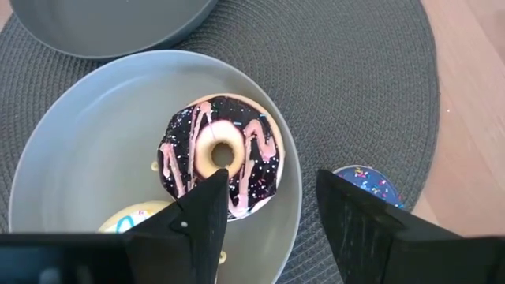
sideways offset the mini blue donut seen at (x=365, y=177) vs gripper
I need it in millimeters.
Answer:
Right 60 mm.
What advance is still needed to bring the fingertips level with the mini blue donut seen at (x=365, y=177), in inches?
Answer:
1.8 in.
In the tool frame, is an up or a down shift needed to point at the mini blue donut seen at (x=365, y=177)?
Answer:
Down.
